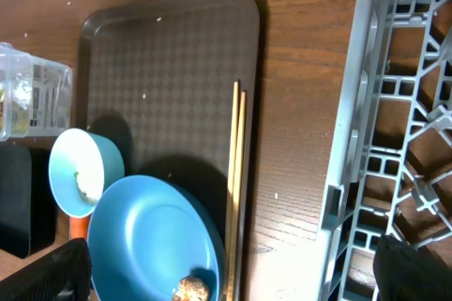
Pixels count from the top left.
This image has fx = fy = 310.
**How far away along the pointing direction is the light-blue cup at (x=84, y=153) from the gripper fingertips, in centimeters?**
Around 33.0 centimeters to go.

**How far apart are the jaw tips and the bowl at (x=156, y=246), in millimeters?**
roughly 330 millimeters

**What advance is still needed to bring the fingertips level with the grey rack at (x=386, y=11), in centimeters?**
Roughly 17.9 centimeters ahead of the tips.

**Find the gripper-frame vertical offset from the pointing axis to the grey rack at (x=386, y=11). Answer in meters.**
The up/down move of the end effector in its own frame that lines it up with the grey rack at (x=386, y=11) is 0.072 meters up.

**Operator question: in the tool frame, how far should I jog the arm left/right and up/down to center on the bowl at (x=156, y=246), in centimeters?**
To line the gripper up with the bowl at (x=156, y=246) in its own frame, it should move 10.5 centimeters to the left and 20.5 centimeters down.

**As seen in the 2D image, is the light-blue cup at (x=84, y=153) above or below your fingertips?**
The light-blue cup at (x=84, y=153) appears above the fingertips in the 2D image.

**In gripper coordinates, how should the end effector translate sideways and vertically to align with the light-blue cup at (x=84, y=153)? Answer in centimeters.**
Go 22.3 centimeters to the left and 11.6 centimeters down.

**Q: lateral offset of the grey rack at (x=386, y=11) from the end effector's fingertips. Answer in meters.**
0.113 meters to the right, approximately.

